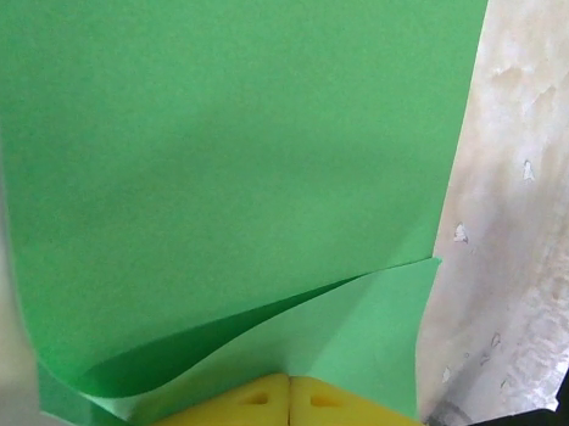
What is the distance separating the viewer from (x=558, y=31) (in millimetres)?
160

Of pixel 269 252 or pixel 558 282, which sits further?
pixel 558 282

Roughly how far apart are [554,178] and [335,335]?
149 millimetres

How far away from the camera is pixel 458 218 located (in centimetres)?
13.7

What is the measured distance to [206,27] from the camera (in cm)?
6.1

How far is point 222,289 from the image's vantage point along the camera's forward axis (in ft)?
0.245

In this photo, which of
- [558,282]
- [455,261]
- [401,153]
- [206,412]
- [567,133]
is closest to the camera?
[206,412]

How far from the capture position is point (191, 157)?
65mm

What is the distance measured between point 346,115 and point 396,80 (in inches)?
0.65

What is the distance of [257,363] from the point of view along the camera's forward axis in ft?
0.280

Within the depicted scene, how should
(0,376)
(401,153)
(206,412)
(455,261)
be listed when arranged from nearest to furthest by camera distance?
1. (0,376)
2. (206,412)
3. (401,153)
4. (455,261)

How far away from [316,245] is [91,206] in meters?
0.044

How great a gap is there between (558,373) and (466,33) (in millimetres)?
307

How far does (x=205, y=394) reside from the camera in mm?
78

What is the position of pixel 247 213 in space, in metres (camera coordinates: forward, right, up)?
(0.075, -0.006, 0.000)

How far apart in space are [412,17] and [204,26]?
0.165 ft

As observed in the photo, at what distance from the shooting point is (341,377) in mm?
107

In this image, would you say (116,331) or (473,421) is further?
(473,421)

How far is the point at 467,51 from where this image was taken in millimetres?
114

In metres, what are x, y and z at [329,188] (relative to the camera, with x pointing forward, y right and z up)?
(0.087, 0.008, 0.004)

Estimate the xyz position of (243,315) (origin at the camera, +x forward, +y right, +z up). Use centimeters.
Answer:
(8.0, -0.7, -1.7)

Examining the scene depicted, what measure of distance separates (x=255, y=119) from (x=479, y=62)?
0.256 feet

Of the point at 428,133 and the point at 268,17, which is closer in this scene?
the point at 268,17
